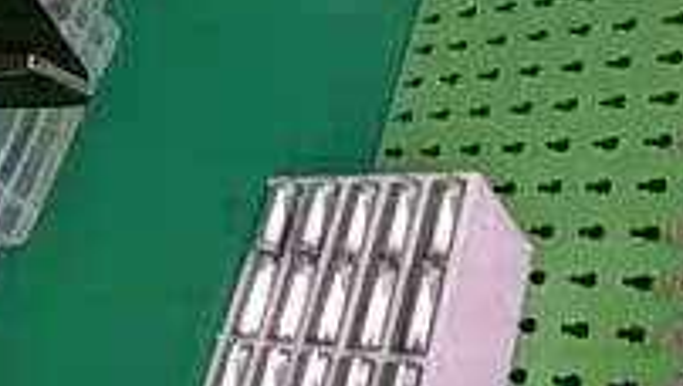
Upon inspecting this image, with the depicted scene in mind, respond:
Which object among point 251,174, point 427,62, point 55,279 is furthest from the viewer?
point 427,62

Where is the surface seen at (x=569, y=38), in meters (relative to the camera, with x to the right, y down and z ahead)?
(0.257, -0.172, 0.819)

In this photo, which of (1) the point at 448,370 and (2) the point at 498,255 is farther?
(2) the point at 498,255

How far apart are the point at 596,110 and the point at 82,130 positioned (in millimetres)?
496

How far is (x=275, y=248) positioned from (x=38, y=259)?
0.681 ft

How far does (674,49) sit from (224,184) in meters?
0.474

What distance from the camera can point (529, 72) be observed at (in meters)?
0.837

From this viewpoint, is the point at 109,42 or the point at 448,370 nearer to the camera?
the point at 109,42

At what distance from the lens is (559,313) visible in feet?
2.179

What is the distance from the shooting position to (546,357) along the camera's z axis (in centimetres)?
64.9

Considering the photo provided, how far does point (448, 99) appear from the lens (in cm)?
87.0

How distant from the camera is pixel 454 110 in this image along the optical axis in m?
0.856

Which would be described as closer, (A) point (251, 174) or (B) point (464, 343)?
(B) point (464, 343)

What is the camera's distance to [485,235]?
0.616 metres

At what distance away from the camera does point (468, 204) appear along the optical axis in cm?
59.0

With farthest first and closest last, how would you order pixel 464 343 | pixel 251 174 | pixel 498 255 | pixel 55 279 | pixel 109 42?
pixel 251 174, pixel 498 255, pixel 464 343, pixel 55 279, pixel 109 42

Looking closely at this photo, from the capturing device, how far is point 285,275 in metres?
0.651

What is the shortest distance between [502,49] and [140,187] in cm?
46.5

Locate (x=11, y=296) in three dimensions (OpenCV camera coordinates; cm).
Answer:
(-22.4, 7.2, 51.2)

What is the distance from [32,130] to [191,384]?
327 mm

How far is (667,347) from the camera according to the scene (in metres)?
0.596

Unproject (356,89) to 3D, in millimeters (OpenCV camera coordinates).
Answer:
(20, -116, 853)

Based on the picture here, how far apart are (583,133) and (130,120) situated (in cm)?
44.2
